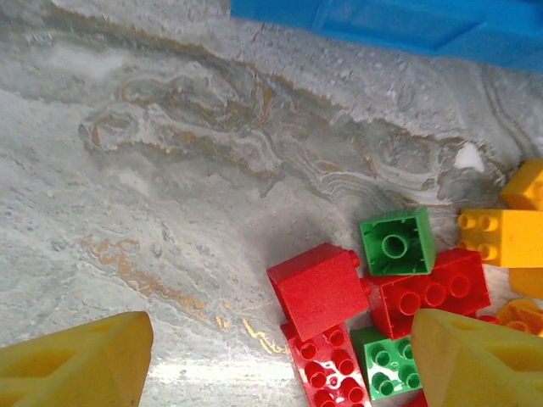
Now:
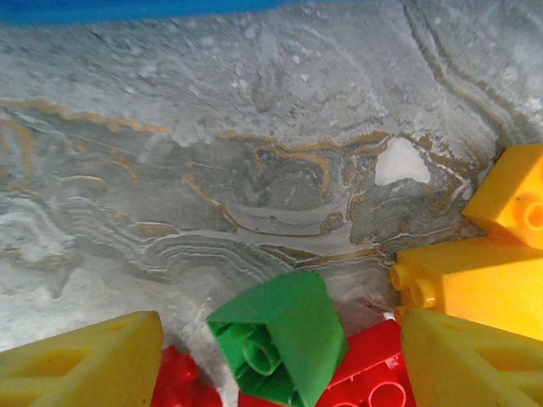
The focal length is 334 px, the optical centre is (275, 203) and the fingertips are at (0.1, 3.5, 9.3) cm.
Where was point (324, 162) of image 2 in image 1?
[429, 147]
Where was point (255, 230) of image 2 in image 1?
[386, 179]
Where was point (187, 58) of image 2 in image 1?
[366, 72]
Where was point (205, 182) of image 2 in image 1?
[364, 145]
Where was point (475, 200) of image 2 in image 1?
[507, 186]
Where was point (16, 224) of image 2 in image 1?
[249, 145]
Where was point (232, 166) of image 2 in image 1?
[380, 139]
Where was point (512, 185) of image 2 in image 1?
[533, 175]
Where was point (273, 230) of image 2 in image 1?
[396, 181]
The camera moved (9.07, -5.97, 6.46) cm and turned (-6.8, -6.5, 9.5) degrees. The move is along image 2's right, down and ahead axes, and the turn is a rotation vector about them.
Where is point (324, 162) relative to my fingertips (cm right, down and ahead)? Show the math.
Match in image 1: (429, 147)
Lens distortion: small
Without the rotation = (429, 147) rotated by (6.8, 6.5, -9.5) degrees = (468, 70)
Disparity in x = 468 − 324 = 144 px
Pixels from centre = 468 − 275 = 193 px
Depth = (focal length × move right − pixels from centre × move ahead) / disparity = (334 × 9.07 − 193 × 6.46) / 144 = (3029.38 − 1246.78) / 144 = 1782.6 / 144 = 12.4 cm
Right of the camera = (x − centre x) × depth / focal length = (324 − 275) × 12.4 / 334 = 1.8 cm
Down from the camera = (y − centre y) × depth / focal length = (162 − 203) × 12.4 / 334 = -1.5 cm
Offset = (right, down, depth) − fingertips = (1.8, -1.5, 12.4) − (0.1, 3.5, 9.3) = (1.7, -5.0, 3.1) cm
Between the fingers? no
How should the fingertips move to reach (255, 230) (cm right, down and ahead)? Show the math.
Match in image 1: (386, 179)
Lens distortion: small
Without the rotation = (386, 179) rotated by (6.8, 6.5, -9.5) degrees = (423, 114)
Disparity in x = 423 − 255 = 168 px
Pixels from centre = 423 − 275 = 148 px
Depth = (focal length × move right − pixels from centre × move ahead) / disparity = (334 × 9.07 − 148 × 6.46) / 168 = (3029.38 − 956.08) / 168 = 2073.3 / 168 = 12.3 cm
Right of the camera = (x − centre x) × depth / focal length = (255 − 275) × 12.3 / 334 = -0.7 cm
Down from the camera = (y − centre y) × depth / focal length = (230 − 203) × 12.3 / 334 = 1.0 cm
Offset = (right, down, depth) − fingertips = (-0.7, 1.0, 12.3) − (0.1, 3.5, 9.3) = (-0.8, -2.5, 3.0) cm
Between the fingers? no
